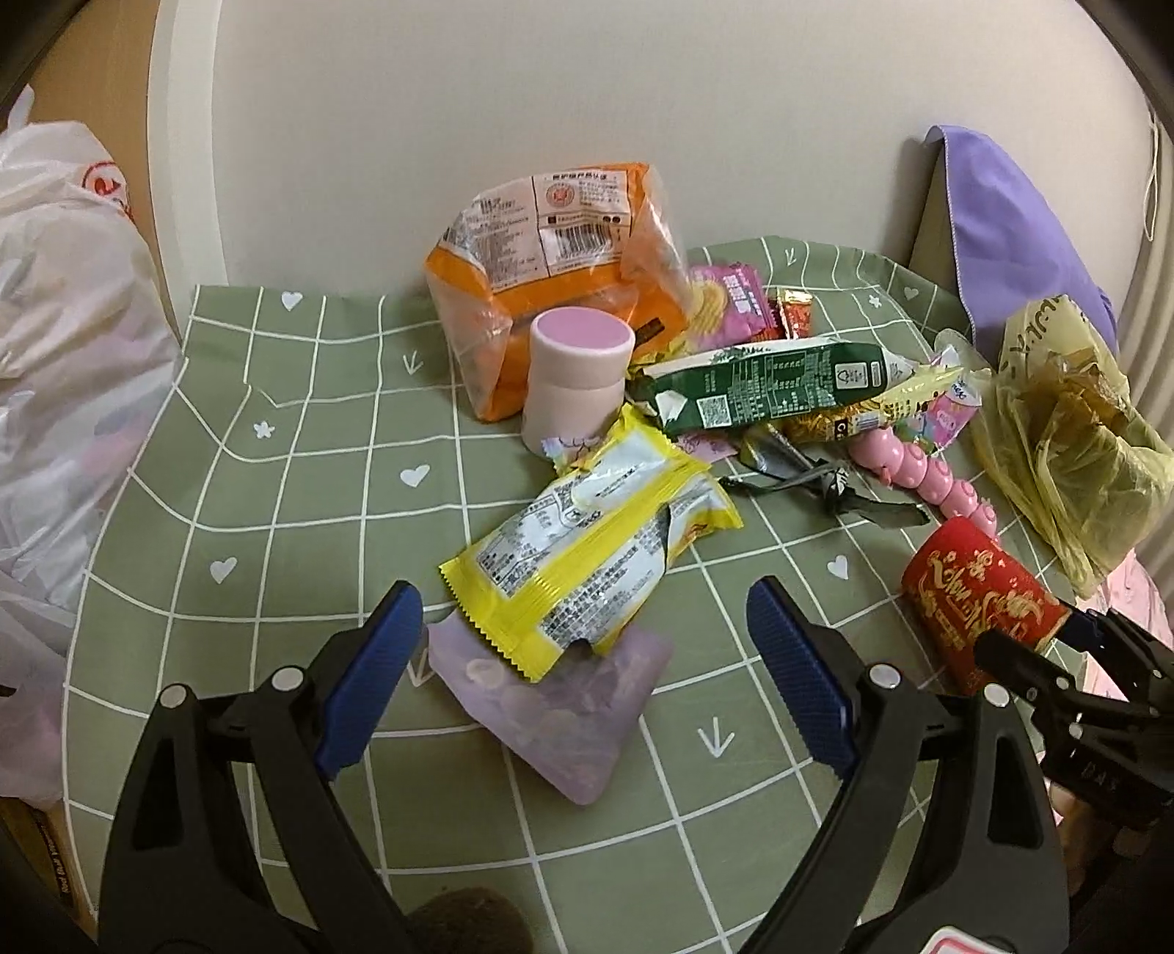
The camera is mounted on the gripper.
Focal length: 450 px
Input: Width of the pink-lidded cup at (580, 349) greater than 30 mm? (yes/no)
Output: yes
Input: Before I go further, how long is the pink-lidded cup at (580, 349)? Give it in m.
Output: approx. 0.068 m
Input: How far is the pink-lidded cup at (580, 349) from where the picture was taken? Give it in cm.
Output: approx. 18.9 cm
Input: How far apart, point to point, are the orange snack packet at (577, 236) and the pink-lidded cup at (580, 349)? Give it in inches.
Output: approx. 3.4 in
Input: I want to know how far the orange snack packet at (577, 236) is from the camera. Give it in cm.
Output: approx. 22.7 cm
